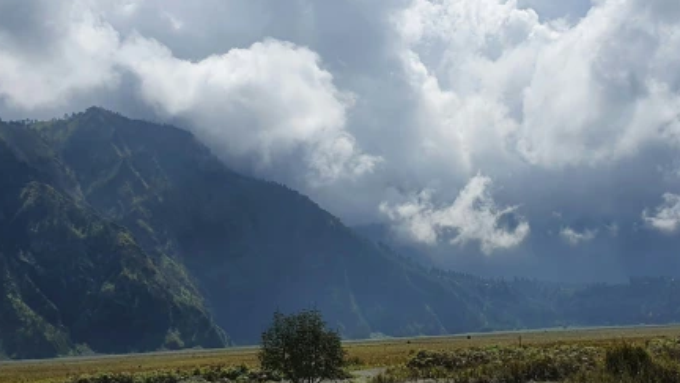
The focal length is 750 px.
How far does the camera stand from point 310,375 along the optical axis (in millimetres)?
42462

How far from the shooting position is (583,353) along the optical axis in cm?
4494

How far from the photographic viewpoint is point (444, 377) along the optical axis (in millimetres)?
38473

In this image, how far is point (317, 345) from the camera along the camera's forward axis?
43.1m

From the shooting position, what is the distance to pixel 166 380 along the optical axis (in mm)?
39629

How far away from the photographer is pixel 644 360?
31.8m

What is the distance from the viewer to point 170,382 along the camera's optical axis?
39.5 metres

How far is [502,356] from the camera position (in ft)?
160

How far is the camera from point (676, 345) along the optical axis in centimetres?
4703

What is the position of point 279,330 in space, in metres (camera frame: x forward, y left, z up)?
(43.92, 3.43, -8.12)
